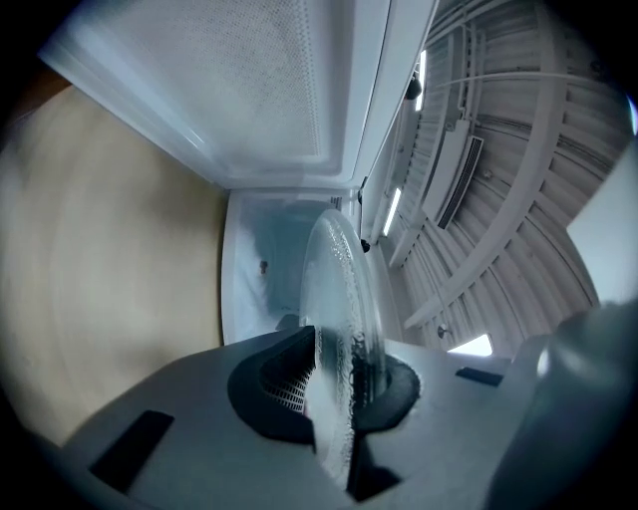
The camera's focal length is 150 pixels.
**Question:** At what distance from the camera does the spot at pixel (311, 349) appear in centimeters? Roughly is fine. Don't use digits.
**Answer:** ten centimetres

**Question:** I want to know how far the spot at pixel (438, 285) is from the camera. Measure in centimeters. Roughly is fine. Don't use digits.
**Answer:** two hundred thirty-one centimetres

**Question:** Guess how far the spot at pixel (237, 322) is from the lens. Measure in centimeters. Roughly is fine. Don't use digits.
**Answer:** twenty-six centimetres

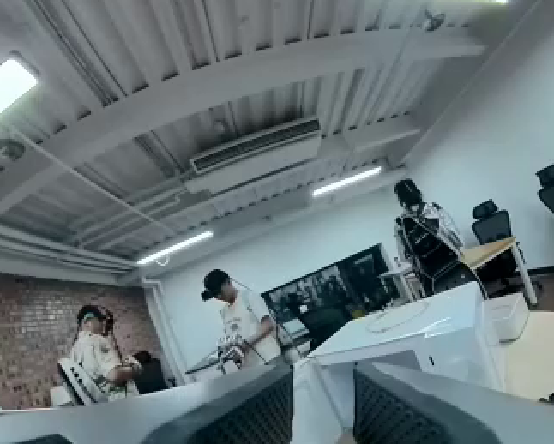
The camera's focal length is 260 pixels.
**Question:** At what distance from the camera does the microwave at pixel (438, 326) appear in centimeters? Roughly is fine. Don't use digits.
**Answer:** forty-two centimetres

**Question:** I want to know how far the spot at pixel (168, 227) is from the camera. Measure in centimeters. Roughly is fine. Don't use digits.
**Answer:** four hundred three centimetres

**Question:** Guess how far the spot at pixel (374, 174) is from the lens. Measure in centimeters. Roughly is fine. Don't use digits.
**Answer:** four hundred thirty-seven centimetres

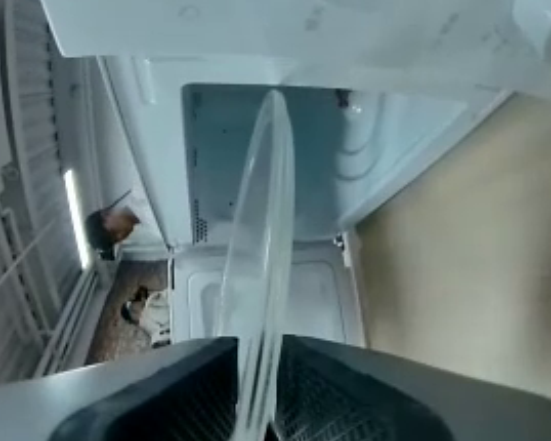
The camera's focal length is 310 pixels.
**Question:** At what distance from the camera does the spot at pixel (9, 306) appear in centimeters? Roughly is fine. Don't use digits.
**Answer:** two hundred forty-nine centimetres

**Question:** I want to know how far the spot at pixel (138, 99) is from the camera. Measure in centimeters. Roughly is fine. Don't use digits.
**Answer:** fourteen centimetres

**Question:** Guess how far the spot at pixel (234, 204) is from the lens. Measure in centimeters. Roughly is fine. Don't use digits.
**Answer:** forty-four centimetres

